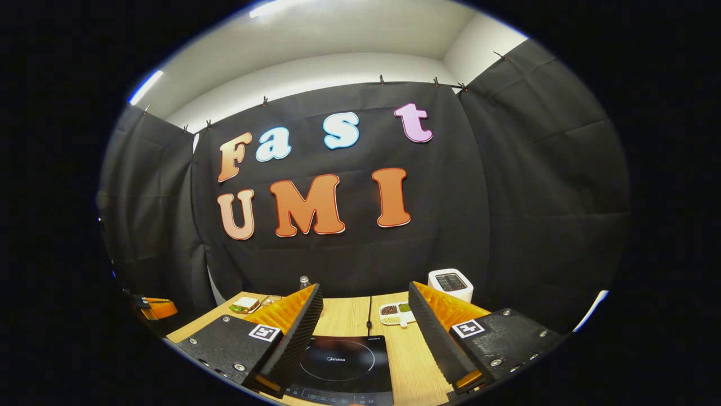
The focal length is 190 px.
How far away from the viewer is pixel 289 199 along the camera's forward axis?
2.752 feet

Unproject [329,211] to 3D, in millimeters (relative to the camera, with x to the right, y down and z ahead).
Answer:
(-153, 25, 843)

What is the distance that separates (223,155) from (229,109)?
53.1cm

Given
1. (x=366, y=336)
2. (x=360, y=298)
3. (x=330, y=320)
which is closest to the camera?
(x=366, y=336)

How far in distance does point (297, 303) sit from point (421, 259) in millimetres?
826

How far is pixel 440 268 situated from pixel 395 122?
0.896m

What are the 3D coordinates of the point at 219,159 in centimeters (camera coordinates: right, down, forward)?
(-87.4, -33.5, 82.4)

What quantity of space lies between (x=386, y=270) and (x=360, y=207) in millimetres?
373

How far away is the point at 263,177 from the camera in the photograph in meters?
0.834

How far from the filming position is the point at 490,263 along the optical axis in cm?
79.7

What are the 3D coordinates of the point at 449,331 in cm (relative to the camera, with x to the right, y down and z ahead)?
(4.3, 6.9, 6.1)

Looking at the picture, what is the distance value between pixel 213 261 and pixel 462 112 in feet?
5.815

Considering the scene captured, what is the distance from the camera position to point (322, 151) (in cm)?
85.3

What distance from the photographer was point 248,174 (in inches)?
32.68

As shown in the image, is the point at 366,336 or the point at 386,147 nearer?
the point at 366,336

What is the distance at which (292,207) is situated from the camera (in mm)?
839

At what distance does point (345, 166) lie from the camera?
33.32 inches

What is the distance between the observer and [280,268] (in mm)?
826

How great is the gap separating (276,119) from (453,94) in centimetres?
113.2

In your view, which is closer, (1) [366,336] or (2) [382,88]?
(1) [366,336]

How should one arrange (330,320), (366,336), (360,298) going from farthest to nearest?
(360,298) → (330,320) → (366,336)

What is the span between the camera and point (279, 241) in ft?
2.721
